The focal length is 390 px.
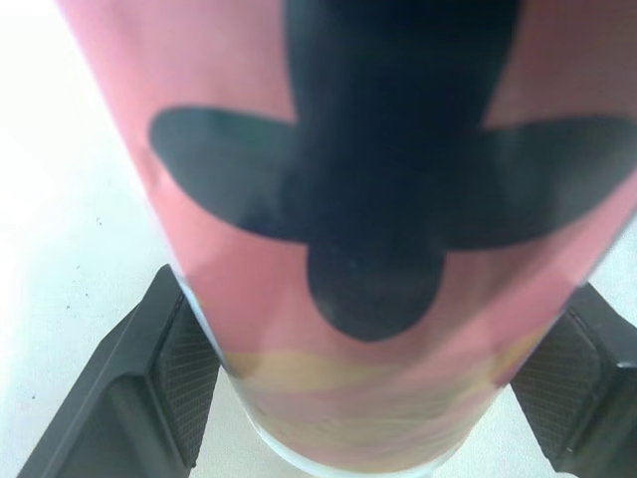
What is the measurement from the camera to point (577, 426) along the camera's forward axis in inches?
2.42

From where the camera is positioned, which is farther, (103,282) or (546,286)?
(103,282)

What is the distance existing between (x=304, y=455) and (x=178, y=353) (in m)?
0.032

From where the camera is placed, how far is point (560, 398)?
2.54 inches

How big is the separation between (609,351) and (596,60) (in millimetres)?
43

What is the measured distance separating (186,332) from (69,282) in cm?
7.8

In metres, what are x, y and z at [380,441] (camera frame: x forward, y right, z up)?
(0.064, 0.010, -0.034)

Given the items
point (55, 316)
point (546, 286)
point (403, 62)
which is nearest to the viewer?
point (403, 62)

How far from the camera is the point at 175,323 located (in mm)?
62

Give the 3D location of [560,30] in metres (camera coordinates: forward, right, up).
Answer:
(0.034, 0.021, 0.019)

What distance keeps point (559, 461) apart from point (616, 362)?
21 millimetres

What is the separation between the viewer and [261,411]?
0.231ft

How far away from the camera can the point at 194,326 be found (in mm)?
67

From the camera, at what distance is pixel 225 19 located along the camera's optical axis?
0.036 m

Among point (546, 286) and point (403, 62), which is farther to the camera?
point (546, 286)

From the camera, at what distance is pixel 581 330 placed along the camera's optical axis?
0.201 feet

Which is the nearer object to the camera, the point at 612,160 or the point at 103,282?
the point at 612,160

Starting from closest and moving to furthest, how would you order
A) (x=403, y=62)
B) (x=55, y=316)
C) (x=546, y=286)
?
(x=403, y=62) < (x=546, y=286) < (x=55, y=316)

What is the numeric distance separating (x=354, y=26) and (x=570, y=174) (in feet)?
0.097

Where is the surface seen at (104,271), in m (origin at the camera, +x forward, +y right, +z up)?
(0.119, -0.067, -0.010)

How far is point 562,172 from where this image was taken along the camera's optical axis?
44 mm

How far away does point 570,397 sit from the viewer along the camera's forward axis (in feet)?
0.206

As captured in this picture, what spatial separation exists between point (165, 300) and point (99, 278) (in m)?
0.069
